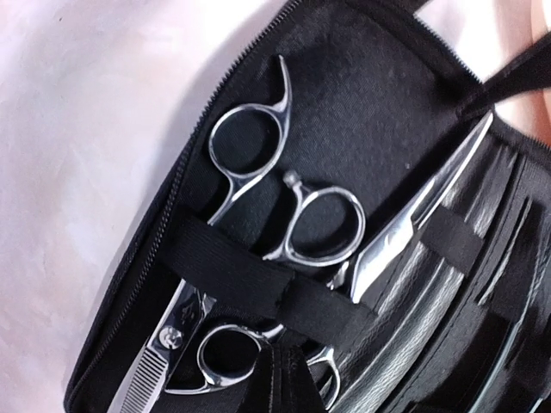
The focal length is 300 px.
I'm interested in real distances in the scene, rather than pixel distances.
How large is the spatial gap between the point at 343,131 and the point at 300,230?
0.122 ft

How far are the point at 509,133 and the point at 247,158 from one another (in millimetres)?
116

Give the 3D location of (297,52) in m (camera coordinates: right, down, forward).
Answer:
(0.007, -0.055, 0.098)

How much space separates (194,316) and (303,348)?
41 millimetres

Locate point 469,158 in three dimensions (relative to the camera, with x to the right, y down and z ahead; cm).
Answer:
(7.9, -2.0, 10.6)

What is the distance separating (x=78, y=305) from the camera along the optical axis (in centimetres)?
9.9

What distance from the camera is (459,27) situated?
0.369 feet

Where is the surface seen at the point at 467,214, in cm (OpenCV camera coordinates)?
(7.8, 0.3, 10.7)

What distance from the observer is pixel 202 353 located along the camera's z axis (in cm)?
9.5

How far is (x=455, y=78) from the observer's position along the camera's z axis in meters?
0.105

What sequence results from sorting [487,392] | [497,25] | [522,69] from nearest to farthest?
[522,69] < [487,392] < [497,25]

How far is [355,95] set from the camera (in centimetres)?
10.2

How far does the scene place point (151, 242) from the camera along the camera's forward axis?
9.0cm

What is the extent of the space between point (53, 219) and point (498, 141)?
7.46 inches

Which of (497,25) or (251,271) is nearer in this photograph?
(251,271)

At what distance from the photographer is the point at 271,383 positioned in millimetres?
69

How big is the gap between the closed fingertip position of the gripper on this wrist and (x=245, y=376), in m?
0.017

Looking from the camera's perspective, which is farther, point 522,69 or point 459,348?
point 459,348

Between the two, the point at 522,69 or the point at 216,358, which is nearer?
the point at 522,69

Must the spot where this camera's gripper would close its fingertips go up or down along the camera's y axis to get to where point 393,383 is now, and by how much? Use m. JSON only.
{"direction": "down", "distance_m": 0.023}

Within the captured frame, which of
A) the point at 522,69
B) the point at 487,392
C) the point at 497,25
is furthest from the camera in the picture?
the point at 497,25

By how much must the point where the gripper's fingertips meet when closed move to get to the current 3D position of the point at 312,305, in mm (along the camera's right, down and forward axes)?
(11, -18, 3)

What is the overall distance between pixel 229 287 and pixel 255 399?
3.6cm

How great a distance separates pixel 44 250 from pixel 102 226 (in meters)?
0.031

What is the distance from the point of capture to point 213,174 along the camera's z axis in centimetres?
9.4

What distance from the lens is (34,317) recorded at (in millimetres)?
97

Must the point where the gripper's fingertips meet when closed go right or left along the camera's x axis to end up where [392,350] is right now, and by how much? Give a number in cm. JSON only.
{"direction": "right", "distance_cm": 4.4}
